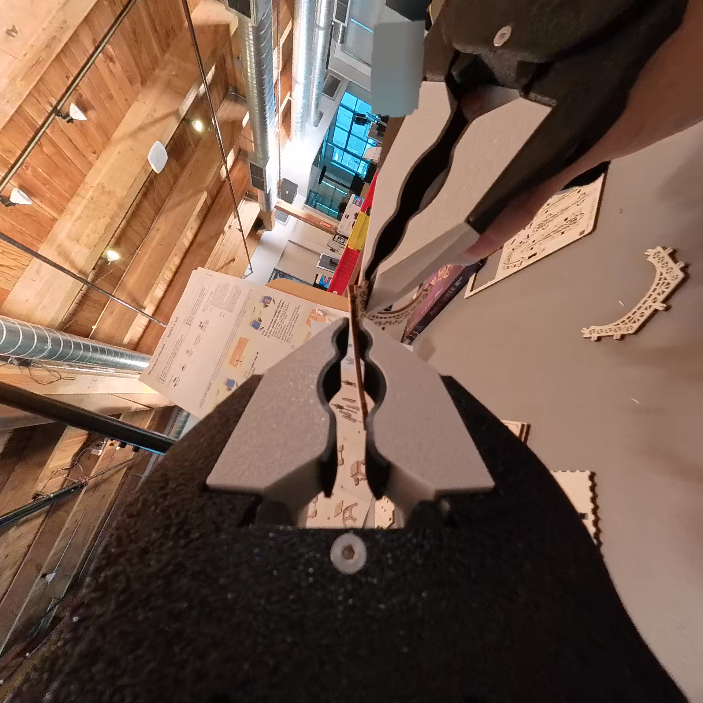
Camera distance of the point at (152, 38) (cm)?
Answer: 303
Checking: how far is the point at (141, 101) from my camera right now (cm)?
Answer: 312
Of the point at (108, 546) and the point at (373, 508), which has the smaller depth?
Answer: point at (108, 546)
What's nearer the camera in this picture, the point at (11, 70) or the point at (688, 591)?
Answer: point at (688, 591)
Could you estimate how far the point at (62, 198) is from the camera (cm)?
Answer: 277
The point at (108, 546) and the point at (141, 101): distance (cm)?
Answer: 462
